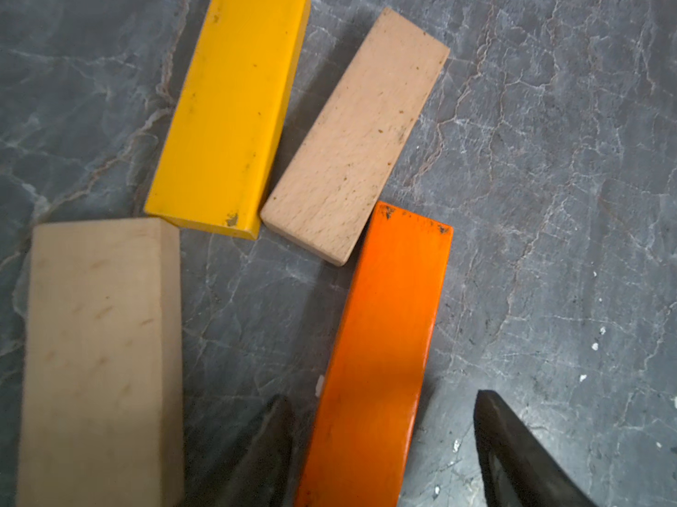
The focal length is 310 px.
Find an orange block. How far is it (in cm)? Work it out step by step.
Position in the image: (352, 478)
Edge pixels: (330, 360), (421, 383)
Size in pixels = √((421 − 330)² + (383 − 360)²) = 94 px
Physical size ≈ 2.7 cm
Distance = focal length × physical size ÷ size in pixels = 310 × 2.7 ÷ 94 = 8.9 cm
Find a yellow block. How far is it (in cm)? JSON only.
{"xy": [219, 150], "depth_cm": 9.4}
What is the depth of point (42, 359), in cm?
7.7
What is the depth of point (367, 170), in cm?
10.3
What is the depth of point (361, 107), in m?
0.107
